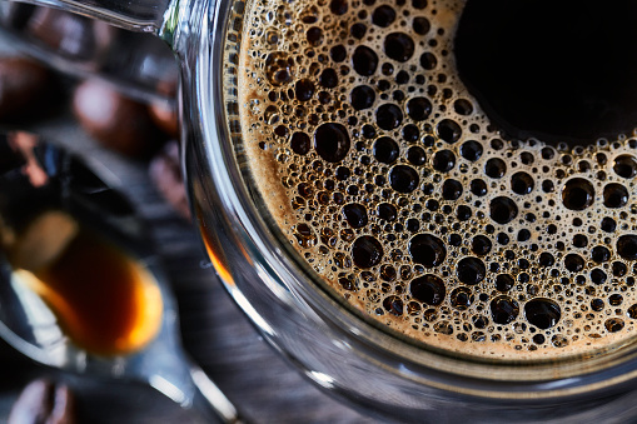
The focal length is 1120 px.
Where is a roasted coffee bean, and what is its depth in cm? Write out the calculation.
Pixel: (115, 120)
Edges: (75, 90), (155, 149)
Size in the image = sqrt((155 - 75)^2 + (149 - 90)^2) = 99 px
Actual size: about 1.1 cm
Depth = focal length * actual size / size in the image = 1120 * 1.1 / 99 = 12.4 cm
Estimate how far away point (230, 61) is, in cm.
10.0
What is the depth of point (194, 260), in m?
0.124
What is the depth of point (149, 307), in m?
0.124
